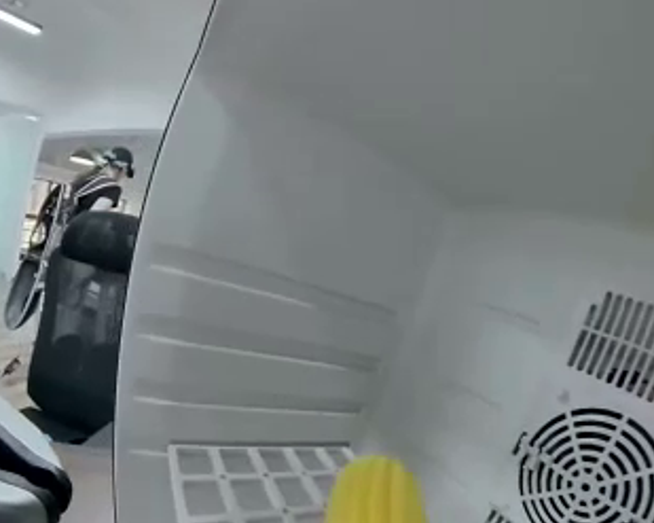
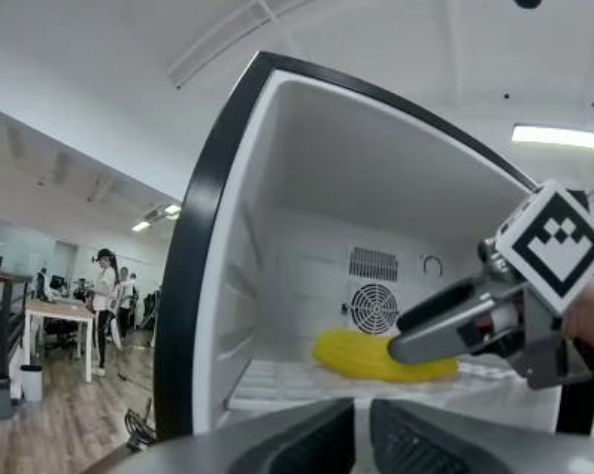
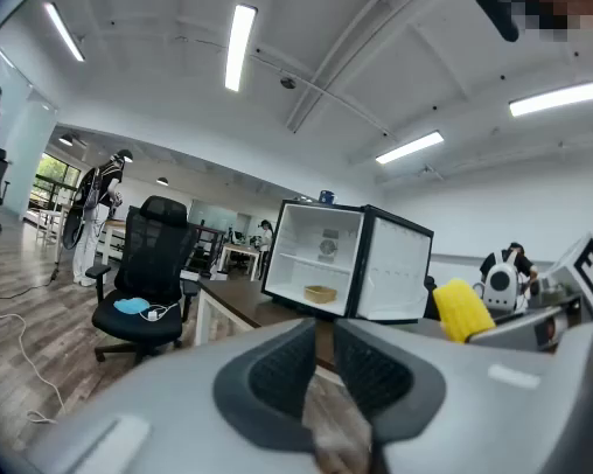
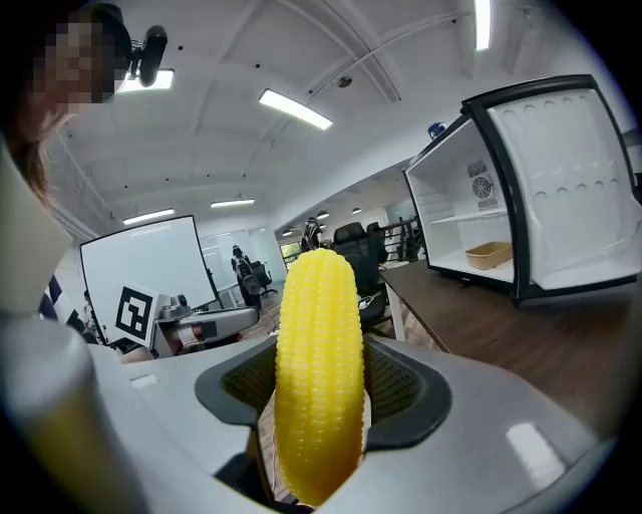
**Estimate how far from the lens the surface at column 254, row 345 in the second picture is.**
Approximately 289mm.

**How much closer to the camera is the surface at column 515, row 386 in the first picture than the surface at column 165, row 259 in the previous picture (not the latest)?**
970mm.

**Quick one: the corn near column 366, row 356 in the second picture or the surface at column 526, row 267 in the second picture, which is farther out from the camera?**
The corn near column 366, row 356 in the second picture.

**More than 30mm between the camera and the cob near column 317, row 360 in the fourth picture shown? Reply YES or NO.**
YES.

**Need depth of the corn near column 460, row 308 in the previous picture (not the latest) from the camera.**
Approximately 122mm.

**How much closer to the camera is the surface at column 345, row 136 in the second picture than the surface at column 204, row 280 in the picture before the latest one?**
664mm.

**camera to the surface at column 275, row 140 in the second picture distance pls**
Approximately 204mm.

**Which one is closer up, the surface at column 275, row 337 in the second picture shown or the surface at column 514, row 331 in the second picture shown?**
The surface at column 514, row 331 in the second picture shown.

